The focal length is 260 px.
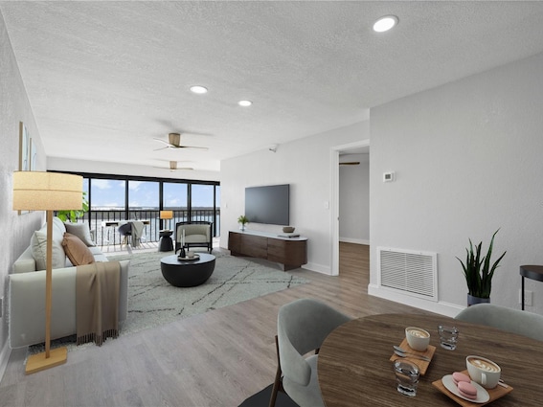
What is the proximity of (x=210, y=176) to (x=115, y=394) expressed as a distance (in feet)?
29.0

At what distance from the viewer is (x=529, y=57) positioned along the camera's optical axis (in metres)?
2.43

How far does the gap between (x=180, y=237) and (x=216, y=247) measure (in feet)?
5.03

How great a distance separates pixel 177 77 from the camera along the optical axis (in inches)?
107

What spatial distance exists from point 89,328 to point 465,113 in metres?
4.21

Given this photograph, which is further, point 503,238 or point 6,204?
point 503,238

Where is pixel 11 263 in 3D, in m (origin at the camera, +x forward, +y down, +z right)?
(2.29, 0.53, -2.30)

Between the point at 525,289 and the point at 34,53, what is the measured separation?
15.9 feet

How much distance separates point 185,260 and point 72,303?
1.71 metres

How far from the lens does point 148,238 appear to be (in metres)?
9.08

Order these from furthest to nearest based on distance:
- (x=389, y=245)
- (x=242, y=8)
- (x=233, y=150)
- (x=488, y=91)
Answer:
1. (x=233, y=150)
2. (x=389, y=245)
3. (x=488, y=91)
4. (x=242, y=8)

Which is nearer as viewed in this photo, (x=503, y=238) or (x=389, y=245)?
(x=503, y=238)

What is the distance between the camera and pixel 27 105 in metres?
3.13

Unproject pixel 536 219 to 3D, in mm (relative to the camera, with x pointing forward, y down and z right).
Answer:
(2402, 147, 2383)

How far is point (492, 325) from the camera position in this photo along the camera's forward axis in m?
1.43

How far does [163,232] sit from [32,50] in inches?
207

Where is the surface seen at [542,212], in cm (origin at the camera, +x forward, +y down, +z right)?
(237, 8, 240)

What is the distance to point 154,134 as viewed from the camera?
486 cm

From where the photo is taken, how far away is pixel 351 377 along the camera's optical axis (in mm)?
855

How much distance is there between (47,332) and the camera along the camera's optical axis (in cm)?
203

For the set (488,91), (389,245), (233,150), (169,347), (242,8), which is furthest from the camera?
(233,150)

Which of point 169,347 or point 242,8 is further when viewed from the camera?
point 169,347

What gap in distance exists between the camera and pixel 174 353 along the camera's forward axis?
7.05ft
